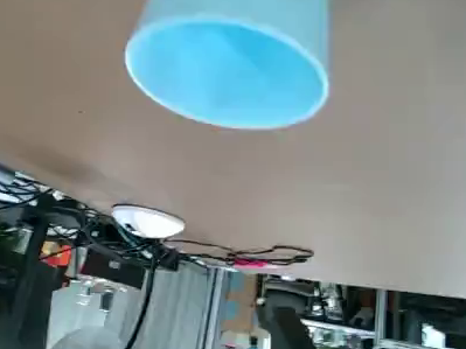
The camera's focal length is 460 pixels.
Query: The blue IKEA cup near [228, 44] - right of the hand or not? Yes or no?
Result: yes
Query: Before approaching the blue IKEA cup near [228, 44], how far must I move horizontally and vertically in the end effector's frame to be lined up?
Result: right by 3.4 cm; up by 9.8 cm
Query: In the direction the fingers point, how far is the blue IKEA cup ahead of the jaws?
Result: 5.6 cm
